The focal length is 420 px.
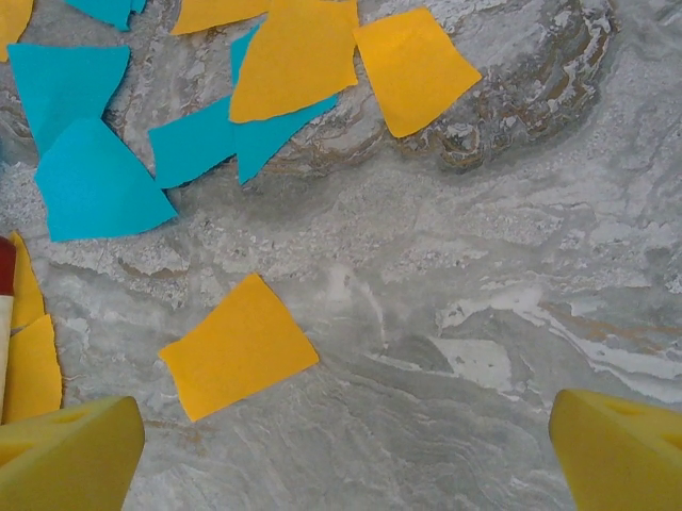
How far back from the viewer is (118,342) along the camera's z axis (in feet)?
0.683

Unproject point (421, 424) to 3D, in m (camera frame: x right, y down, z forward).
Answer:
(0.034, 0.073, 0.179)

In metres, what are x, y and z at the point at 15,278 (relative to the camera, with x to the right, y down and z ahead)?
(-0.177, 0.012, 0.223)

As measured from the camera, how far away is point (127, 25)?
23.3 centimetres

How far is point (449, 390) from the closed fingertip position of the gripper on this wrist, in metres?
0.100

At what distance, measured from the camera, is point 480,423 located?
17.5 centimetres

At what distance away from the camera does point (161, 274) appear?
21.0cm

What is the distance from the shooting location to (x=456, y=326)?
183 mm

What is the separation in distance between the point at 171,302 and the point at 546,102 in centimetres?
20.3

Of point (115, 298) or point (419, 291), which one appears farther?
point (115, 298)

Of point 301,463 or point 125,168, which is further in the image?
point 125,168

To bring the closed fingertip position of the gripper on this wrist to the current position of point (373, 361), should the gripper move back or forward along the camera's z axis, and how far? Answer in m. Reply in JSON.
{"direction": "forward", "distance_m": 0.093}

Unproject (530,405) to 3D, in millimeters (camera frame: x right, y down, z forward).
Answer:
(79, 63, 173)

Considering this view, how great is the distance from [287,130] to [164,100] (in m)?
0.074

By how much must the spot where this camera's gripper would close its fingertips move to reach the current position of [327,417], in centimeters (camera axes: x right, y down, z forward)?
(-0.8, 3.7, 9.3)

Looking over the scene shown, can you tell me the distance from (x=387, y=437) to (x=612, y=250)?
0.413 ft

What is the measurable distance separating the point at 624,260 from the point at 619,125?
0.200 feet

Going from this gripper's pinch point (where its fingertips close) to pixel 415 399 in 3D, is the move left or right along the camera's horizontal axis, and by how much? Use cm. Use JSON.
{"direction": "right", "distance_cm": 3.1}

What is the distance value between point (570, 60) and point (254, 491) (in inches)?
9.66

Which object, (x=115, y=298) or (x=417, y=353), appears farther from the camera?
(x=115, y=298)

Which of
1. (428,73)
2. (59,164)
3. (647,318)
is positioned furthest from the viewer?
(59,164)

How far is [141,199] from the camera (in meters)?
0.214

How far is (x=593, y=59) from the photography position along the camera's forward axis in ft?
0.621

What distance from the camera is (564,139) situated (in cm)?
18.6

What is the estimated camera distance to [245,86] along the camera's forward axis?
21.5 centimetres

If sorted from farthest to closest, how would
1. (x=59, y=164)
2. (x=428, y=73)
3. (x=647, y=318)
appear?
1. (x=59, y=164)
2. (x=428, y=73)
3. (x=647, y=318)

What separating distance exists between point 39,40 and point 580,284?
321mm
